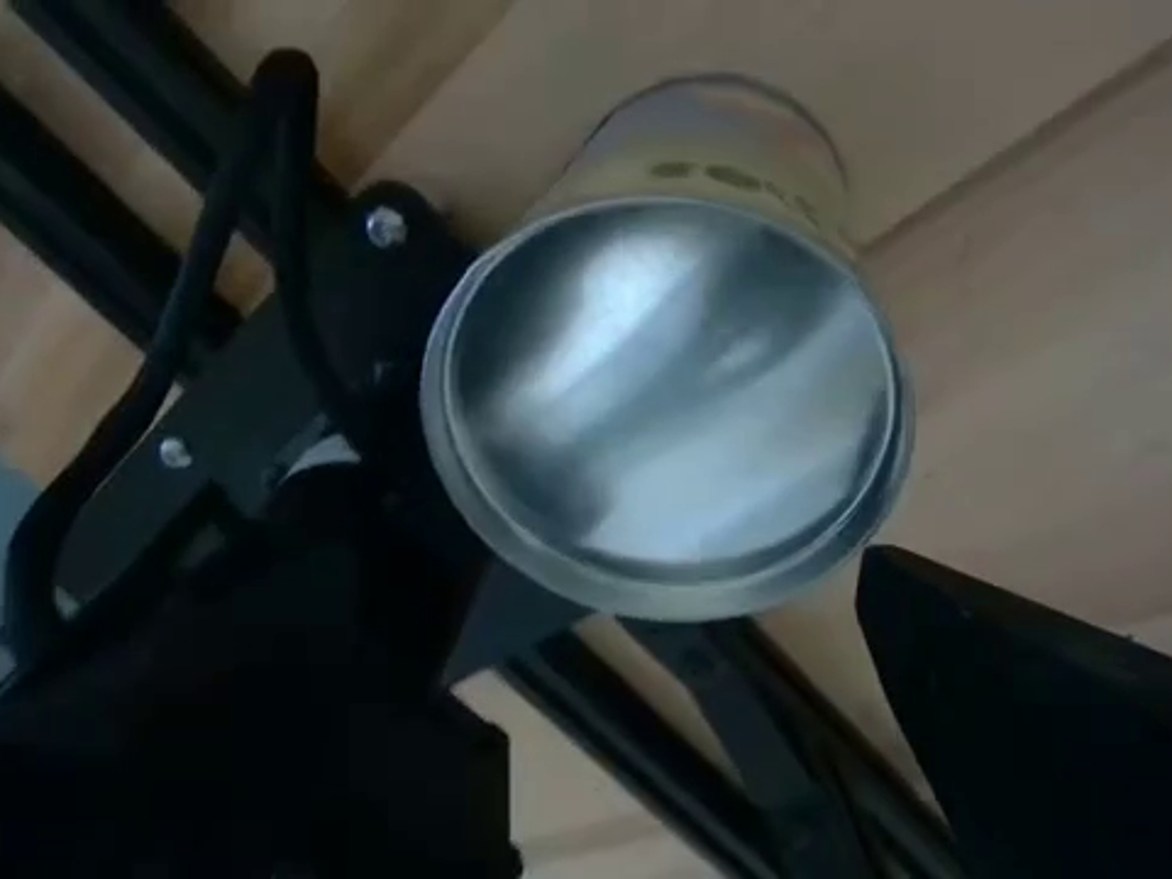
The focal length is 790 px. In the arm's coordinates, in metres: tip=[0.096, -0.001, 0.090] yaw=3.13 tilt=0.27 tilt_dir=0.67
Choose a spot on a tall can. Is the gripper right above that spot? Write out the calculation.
Tall can: at (667, 399)
Where the gripper would land: (637, 516)
Error right in the image: about 0.004 m
Error up in the image: about 0.021 m
Image right, in the arm's axes = (cos(yaw), sin(yaw)) = (cos(3.13), sin(3.13)) = (-1.000, 0.012)
Image up, in the arm's axes = (-sin(yaw), cos(yaw)) = (-0.012, -1.000)
Move = error right * image right + error up * image up = 0.004 * (-1.000, 0.012) + 0.021 * (-0.012, -1.000) = (-0.004, -0.021) m
New position = tip + move = (0.096, -0.001) + (-0.004, -0.021) = (0.092, -0.022) m
Length of the move = sqrt((-0.004)^2 + (-0.021)^2) = 0.021 m
Lined up (within 0.02 m)? 0.021 >= 0.02, so no
